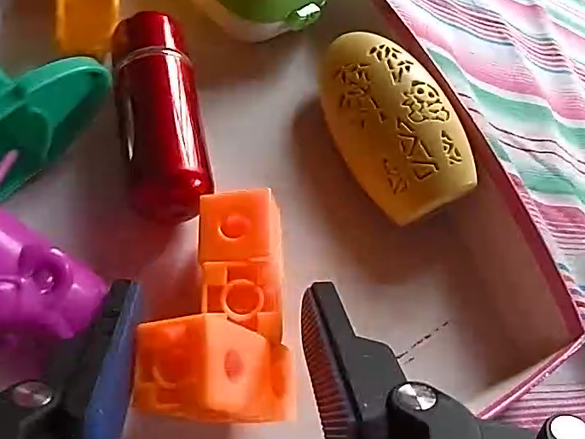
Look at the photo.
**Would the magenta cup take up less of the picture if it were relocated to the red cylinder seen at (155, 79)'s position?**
yes

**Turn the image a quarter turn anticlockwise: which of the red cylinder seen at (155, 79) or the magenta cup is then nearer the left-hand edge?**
the red cylinder

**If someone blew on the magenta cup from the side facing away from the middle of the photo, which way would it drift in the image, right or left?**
right

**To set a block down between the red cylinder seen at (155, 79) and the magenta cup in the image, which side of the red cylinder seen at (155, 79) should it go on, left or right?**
left

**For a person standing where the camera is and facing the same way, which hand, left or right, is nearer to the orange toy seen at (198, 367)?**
left

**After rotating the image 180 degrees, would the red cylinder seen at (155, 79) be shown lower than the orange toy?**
yes

